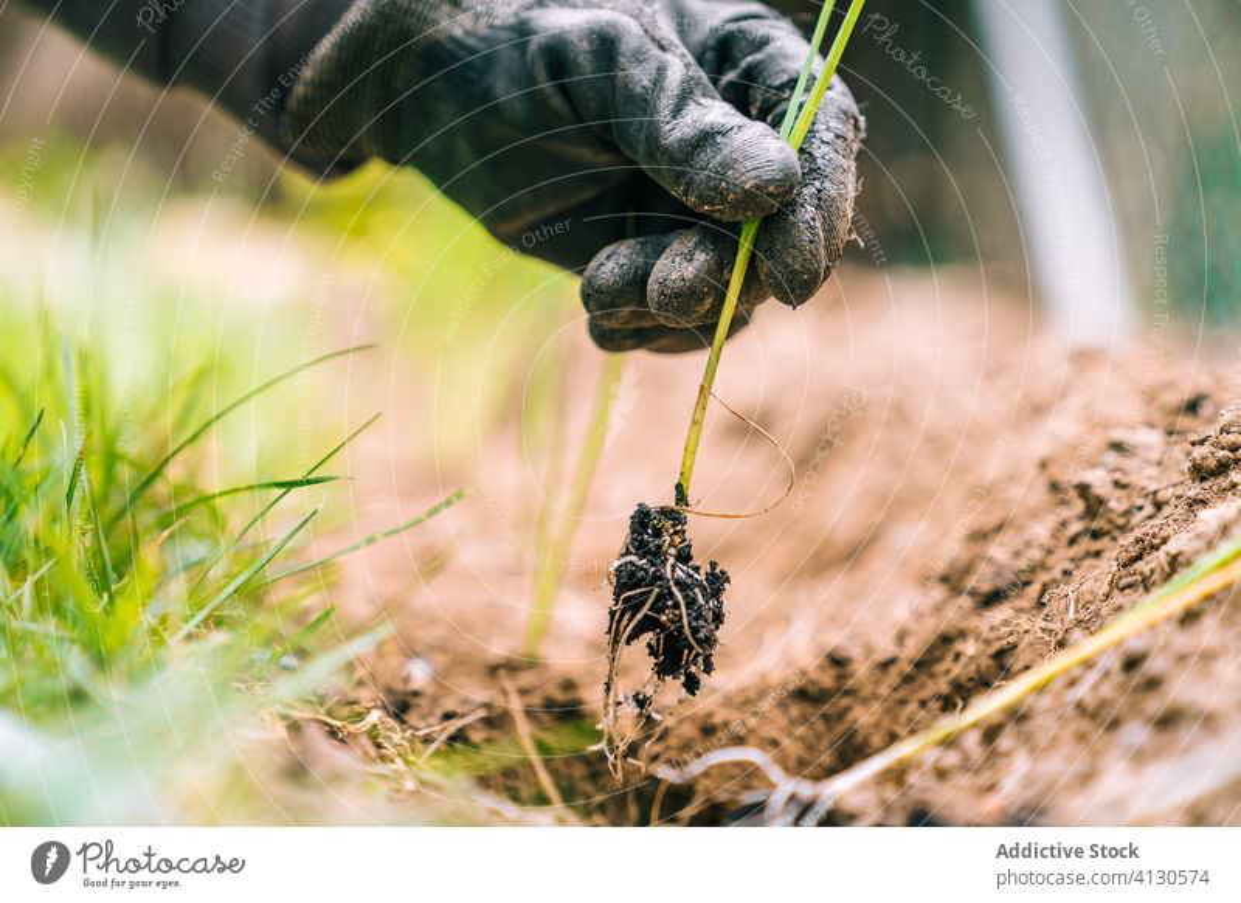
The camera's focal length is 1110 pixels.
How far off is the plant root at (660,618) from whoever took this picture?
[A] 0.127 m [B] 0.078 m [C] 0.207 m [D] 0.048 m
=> [C] 0.207 m
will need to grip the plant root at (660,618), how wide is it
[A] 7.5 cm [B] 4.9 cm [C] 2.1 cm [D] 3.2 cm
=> [C] 2.1 cm
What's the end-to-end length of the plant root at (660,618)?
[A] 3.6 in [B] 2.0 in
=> [B] 2.0 in
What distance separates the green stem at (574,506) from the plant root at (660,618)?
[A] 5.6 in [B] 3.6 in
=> [B] 3.6 in
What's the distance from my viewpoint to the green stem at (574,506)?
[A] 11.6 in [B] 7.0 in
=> [A] 11.6 in
